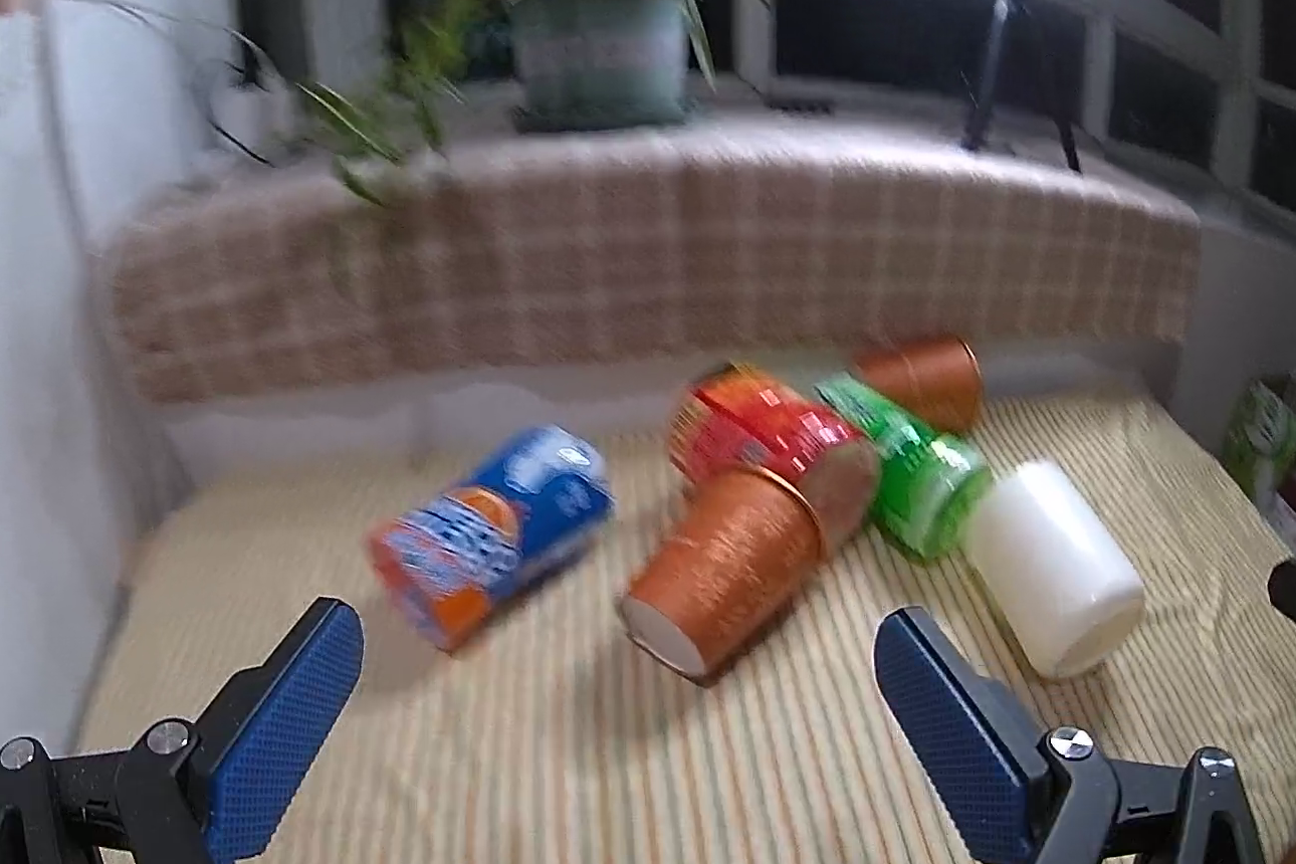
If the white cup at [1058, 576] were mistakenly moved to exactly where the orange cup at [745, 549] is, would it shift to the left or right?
Left.
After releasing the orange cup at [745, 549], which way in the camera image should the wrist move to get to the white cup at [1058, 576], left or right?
Right.
